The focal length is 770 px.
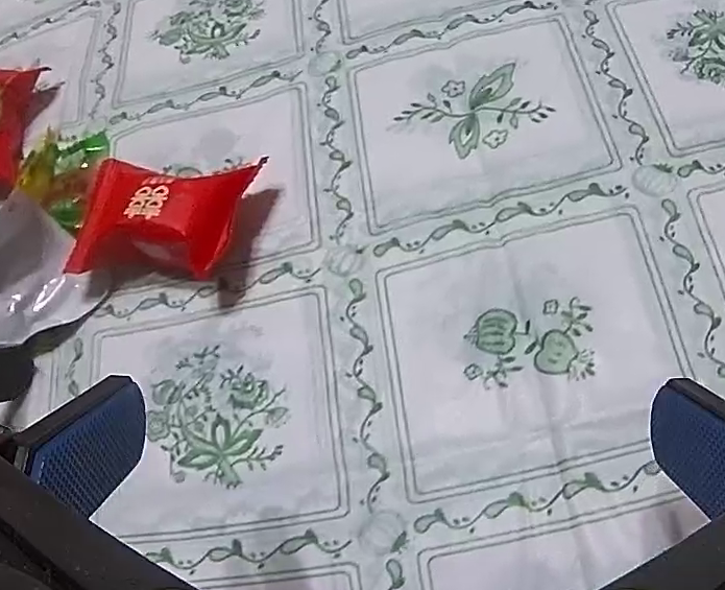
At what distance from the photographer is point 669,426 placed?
4.97 inches

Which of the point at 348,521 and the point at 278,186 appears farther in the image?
the point at 278,186

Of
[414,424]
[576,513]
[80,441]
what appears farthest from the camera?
[414,424]

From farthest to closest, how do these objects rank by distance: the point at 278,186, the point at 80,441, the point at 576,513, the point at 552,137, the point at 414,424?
the point at 278,186 → the point at 552,137 → the point at 414,424 → the point at 576,513 → the point at 80,441

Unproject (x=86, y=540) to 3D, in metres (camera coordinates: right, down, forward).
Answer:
(-0.027, 0.025, 0.071)

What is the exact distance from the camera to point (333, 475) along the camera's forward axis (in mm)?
218

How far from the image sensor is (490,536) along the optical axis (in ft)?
0.651

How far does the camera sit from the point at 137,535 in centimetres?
22.4

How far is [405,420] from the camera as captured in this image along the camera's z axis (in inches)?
8.65

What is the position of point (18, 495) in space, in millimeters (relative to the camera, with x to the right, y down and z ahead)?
(-37, 23, 78)

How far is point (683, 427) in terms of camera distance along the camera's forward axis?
0.396ft

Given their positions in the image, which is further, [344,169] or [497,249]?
[344,169]

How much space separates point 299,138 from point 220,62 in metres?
0.062

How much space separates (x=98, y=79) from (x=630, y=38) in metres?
0.223

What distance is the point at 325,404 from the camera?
0.228 metres

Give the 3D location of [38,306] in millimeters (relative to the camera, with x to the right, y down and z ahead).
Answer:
(-118, 6, 267)

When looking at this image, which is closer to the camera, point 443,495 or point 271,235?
point 443,495

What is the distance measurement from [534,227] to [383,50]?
0.098m

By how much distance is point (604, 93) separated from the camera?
249 millimetres

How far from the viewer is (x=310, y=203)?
0.861 feet

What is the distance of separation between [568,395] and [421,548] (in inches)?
2.27

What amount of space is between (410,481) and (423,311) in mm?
52
